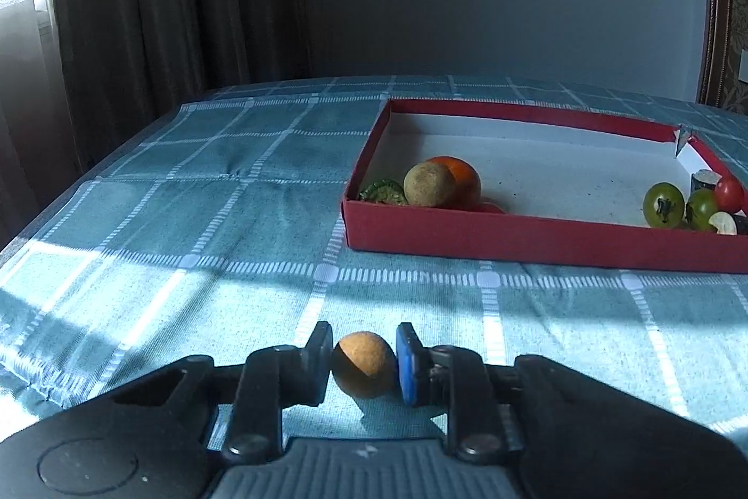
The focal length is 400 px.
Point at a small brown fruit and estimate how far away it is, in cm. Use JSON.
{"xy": [363, 362], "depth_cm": 12.5}
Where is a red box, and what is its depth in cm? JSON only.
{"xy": [556, 246], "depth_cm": 20.2}
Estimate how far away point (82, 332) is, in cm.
18.0
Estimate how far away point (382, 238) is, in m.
0.222
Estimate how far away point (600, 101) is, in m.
0.485
